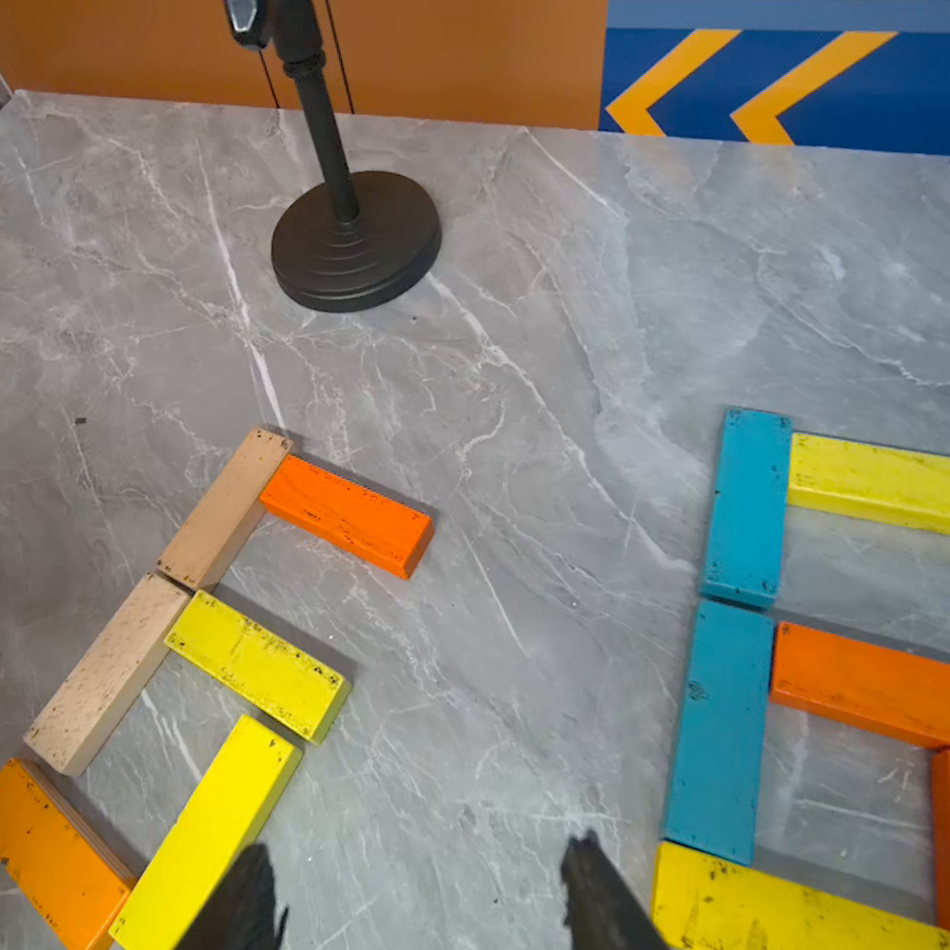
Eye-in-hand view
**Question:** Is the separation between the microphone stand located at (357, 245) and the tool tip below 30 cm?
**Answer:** no

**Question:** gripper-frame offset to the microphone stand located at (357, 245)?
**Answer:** left by 4.4 cm, up by 4.8 cm, forward by 37.6 cm

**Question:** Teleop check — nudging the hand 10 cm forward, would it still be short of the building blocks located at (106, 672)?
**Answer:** yes

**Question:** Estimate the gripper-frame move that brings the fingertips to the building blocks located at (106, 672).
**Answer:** left by 15.2 cm, down by 11.2 cm, forward by 17.9 cm

